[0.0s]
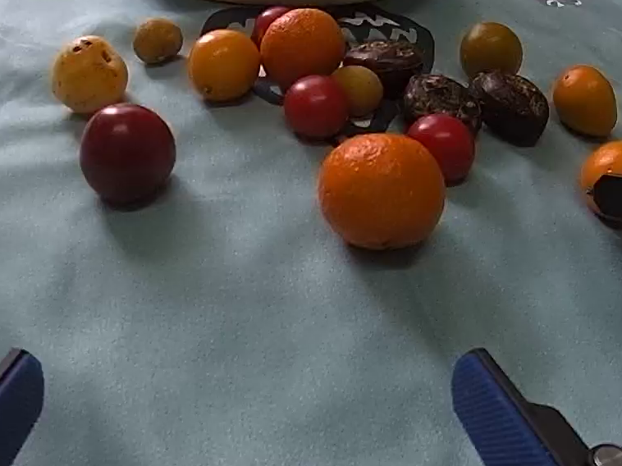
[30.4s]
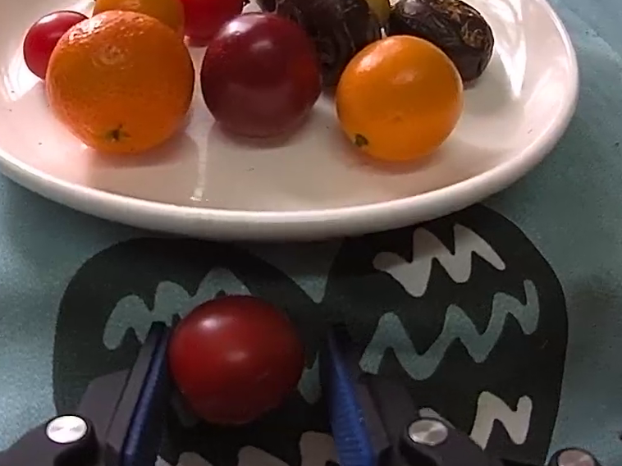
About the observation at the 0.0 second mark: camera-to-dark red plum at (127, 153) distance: 18.5 cm
